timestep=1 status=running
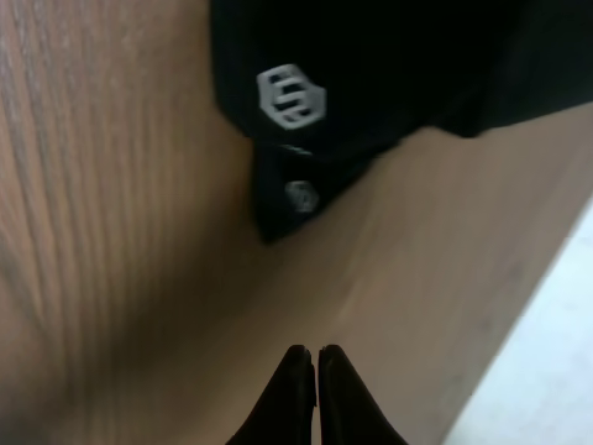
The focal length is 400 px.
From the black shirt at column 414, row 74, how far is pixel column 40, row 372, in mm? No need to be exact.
234
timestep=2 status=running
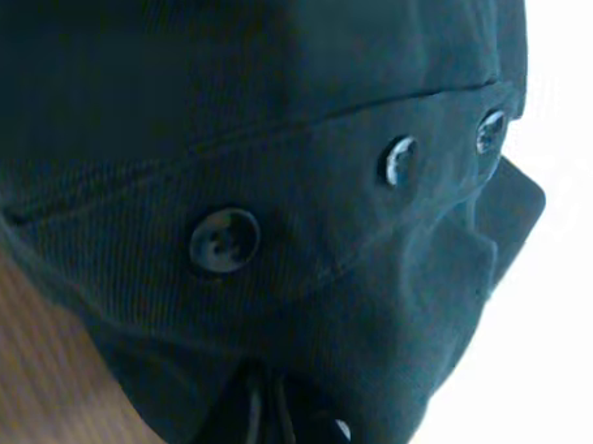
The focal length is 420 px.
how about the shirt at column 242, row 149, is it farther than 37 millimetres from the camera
Yes.
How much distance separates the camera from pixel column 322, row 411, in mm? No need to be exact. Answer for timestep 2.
68
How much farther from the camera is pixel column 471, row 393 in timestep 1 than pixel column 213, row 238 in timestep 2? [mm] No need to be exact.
578
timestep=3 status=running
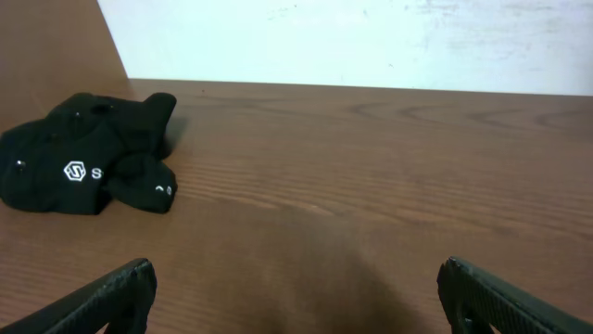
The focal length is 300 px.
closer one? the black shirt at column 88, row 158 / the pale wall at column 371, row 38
black shirt
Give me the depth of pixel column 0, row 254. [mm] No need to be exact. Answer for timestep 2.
100
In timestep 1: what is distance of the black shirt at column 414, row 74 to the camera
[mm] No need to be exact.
176
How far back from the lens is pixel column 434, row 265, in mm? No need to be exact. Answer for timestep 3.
271
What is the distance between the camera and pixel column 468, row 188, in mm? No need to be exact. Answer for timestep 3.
348
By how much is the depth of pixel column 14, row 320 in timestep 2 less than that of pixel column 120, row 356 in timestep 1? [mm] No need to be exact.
127
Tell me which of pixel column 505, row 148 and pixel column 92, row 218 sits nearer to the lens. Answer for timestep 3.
pixel column 92, row 218
